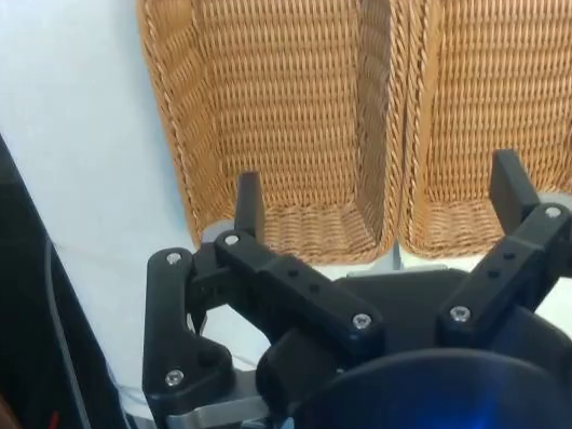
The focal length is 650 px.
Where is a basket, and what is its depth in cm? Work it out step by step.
Pixel: (284, 85)
Edge pixels: (165, 128), (403, 128)
Size in the image = 403 − 165 = 238 px
Real size ≈ 19.7 cm
Depth = focal length × real size ÷ size in the image = 650 × 19.7 ÷ 238 = 53.8 cm
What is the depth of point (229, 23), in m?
0.54
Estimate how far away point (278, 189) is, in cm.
65.9
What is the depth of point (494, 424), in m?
0.11
